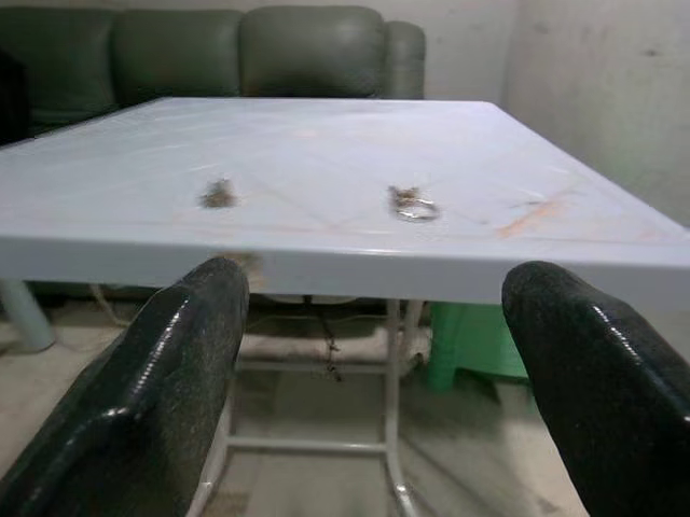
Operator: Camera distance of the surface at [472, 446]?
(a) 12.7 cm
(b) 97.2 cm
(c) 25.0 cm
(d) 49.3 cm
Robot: (b)
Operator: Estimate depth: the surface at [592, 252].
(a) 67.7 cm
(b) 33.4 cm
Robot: (b)
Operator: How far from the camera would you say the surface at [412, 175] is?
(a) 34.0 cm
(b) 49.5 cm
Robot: (b)
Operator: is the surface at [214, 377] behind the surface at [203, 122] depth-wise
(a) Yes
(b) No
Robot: (b)
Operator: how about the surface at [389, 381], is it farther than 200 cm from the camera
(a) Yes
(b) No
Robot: (b)
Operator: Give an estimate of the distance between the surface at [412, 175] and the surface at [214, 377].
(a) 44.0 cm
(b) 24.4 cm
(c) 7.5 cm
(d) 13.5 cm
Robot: (a)
